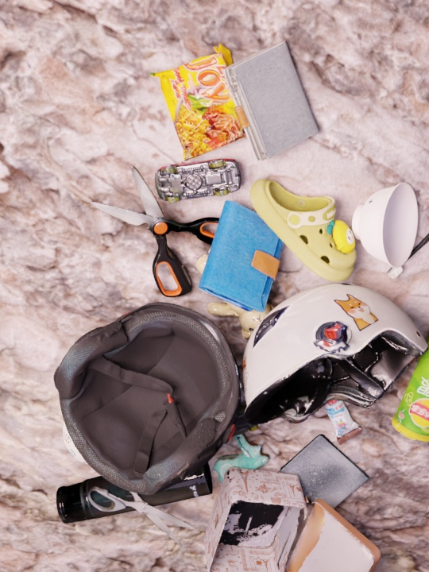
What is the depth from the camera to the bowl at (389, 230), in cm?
102.4
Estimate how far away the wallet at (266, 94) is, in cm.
97.0
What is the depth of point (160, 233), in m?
1.002
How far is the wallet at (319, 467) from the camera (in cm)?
120.2
